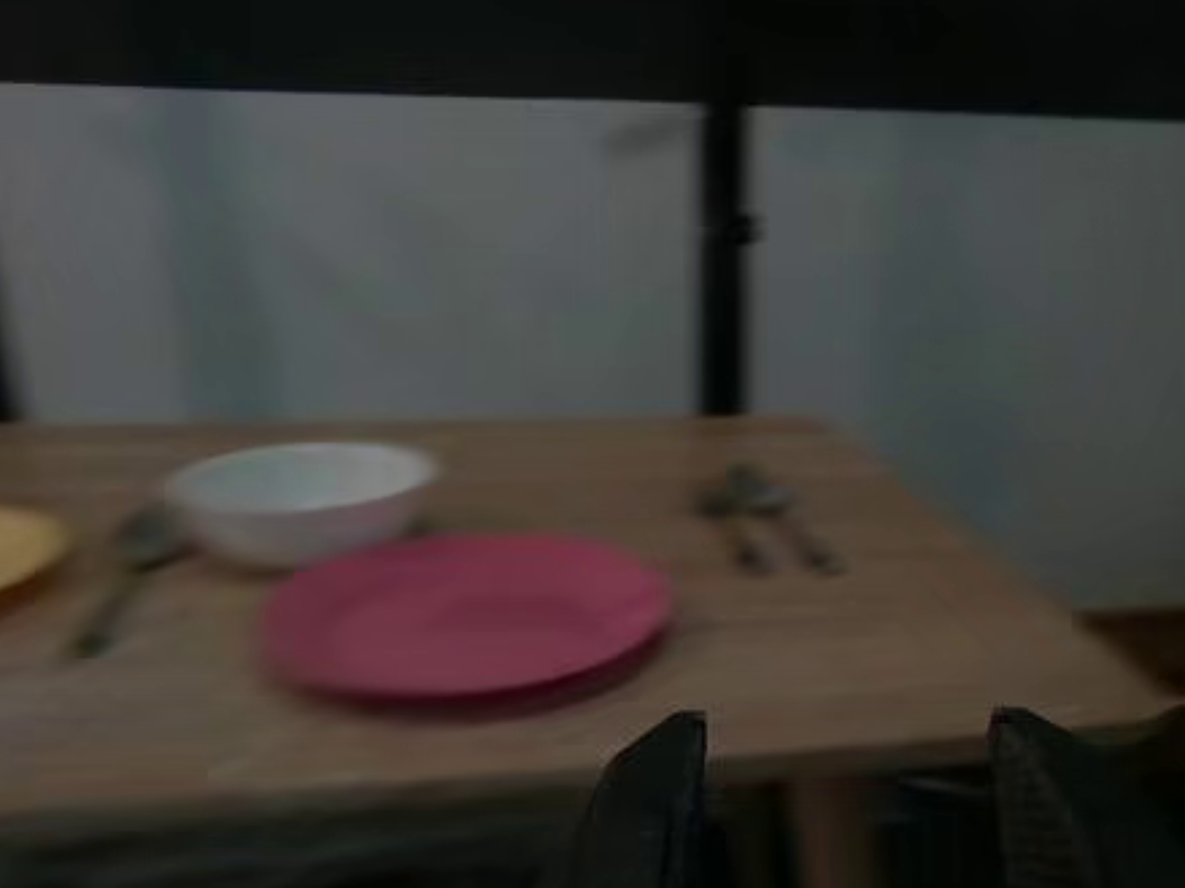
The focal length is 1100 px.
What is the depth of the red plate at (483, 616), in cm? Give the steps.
True size ~ 19.6 cm
Endpoints: (265, 616), (668, 616)
Size in pixels = 668 - 265 = 403 px
Distance from the camera = focal length * true size / size in pixels = 1100 * 19.6 / 403 = 53.5 cm
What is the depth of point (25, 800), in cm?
41.1
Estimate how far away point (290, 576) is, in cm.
60.8
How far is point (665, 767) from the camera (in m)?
0.095
